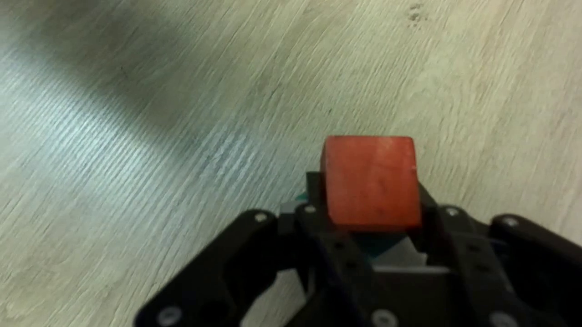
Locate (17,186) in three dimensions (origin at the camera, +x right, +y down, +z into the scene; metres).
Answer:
(-0.196, 0.017, 0.242)

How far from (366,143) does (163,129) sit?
0.17 meters

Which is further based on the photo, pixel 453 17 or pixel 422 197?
pixel 453 17

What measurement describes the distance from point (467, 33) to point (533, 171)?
0.413ft

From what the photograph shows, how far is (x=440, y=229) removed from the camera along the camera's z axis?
0.12 metres

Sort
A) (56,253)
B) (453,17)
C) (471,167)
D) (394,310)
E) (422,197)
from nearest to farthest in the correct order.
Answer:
1. (394,310)
2. (422,197)
3. (56,253)
4. (471,167)
5. (453,17)

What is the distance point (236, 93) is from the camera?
0.27 meters

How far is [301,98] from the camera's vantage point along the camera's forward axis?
0.27 metres

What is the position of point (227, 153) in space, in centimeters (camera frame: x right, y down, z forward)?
(-4.9, -0.7, 25.3)

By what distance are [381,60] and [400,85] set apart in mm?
26

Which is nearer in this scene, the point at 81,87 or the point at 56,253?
the point at 56,253

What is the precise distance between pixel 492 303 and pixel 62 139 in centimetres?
28.3

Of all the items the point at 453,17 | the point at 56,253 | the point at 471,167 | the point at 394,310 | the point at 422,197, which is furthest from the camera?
the point at 453,17

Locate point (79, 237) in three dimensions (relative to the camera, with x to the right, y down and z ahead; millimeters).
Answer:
(-148, 52, 235)

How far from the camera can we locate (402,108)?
0.876 feet

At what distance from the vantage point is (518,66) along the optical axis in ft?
0.91

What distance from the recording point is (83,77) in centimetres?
26.3

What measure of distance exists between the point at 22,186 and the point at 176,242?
11.9cm

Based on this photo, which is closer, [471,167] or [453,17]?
[471,167]

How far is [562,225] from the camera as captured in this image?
0.25 metres

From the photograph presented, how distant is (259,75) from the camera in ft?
0.89

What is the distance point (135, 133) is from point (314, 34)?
0.16 m

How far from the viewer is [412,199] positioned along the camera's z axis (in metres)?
0.14
